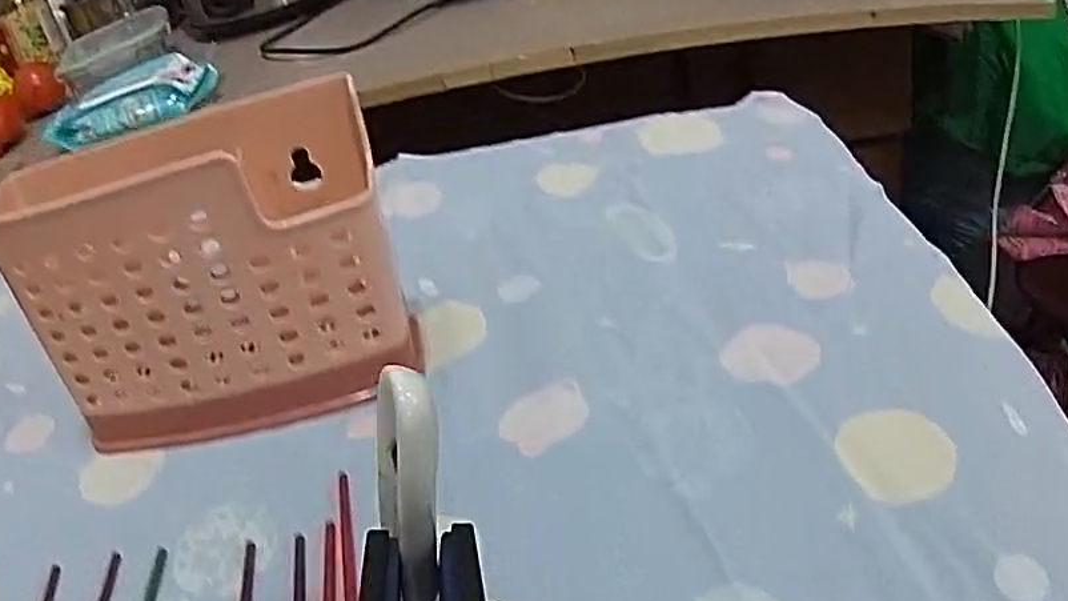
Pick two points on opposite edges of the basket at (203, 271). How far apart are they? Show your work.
Real size ≈ 15.9 cm
Edge pixels: (157, 127), (238, 432)
Apparent size = √((238 - 157)² + (432 - 127)²) = 316 px
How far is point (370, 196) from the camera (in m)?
0.36
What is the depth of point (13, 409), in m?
0.48
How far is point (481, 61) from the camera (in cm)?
69.1
